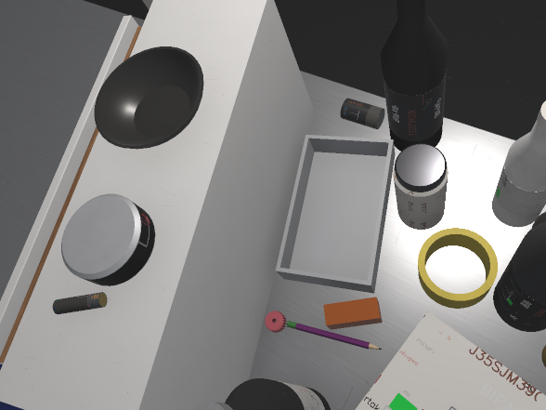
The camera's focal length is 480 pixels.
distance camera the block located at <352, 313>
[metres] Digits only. 0.61
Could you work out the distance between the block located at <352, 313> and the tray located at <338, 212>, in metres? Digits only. 0.16
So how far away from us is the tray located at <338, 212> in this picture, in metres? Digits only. 0.70
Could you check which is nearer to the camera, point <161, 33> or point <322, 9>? point <161, 33>
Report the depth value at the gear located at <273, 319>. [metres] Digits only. 0.66
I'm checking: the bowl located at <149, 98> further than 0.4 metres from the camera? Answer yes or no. Yes.
